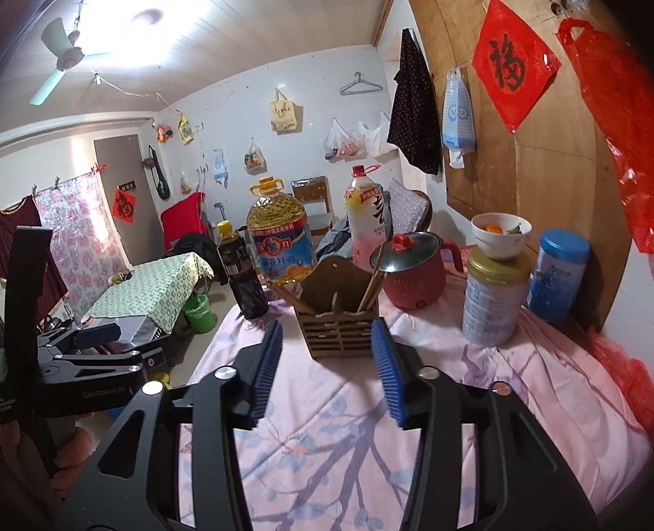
The dark sauce bottle near (244, 281) is roughly 0.069 m across.
In the comparison between the white bowl near (496, 246) and the dark sauce bottle near (244, 281), the closer to the camera is the white bowl.
Between the gold lid near (511, 271) and the slatted wooden utensil holder near (337, 332), the one that lies farther from the camera is the slatted wooden utensil holder.
Along the camera's viewing axis, the dark lid near (412, 249) is 0.526 m out.
